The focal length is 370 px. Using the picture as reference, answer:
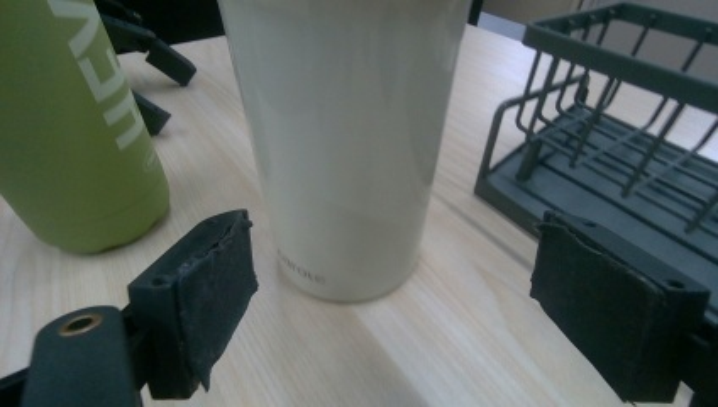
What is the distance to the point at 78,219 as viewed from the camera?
17.9 cm

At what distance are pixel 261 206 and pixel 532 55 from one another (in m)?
0.382

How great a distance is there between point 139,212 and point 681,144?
395mm

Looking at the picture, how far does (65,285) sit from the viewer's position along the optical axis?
183 millimetres

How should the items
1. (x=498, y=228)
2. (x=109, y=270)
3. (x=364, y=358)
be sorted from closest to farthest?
(x=364, y=358)
(x=109, y=270)
(x=498, y=228)

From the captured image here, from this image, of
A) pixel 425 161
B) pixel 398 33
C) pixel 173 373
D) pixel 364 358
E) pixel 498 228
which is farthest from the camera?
pixel 498 228

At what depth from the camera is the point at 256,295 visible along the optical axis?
0.182 meters

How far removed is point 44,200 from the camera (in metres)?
0.169

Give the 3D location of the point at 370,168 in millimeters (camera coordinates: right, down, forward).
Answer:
(4, -12, 125)

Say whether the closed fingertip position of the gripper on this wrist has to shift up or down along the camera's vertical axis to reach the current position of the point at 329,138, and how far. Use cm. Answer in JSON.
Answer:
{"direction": "up", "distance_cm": 2.7}

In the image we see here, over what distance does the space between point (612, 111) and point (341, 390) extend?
347 mm

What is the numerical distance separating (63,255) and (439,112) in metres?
0.209

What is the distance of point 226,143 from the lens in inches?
11.19

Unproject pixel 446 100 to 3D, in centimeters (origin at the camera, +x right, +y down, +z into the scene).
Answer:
(3.1, -3.6, 12.9)

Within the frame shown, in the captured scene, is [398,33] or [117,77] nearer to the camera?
[398,33]

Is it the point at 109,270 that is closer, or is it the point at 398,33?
the point at 398,33

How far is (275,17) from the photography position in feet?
0.308

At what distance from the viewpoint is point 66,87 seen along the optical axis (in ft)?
0.488

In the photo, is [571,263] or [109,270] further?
[109,270]

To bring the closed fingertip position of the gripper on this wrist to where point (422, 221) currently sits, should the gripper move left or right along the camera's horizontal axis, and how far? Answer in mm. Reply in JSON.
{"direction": "right", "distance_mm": 20}

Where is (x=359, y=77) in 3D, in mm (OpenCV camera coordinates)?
(0, -35, 103)

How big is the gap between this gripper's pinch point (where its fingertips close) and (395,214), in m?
0.033

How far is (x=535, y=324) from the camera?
17.2 cm

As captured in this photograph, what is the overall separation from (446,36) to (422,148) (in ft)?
0.123

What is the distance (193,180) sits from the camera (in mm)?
249

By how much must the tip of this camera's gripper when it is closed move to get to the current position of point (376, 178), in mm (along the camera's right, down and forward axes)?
(-2, -15, 16)

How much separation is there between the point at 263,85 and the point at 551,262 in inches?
3.61
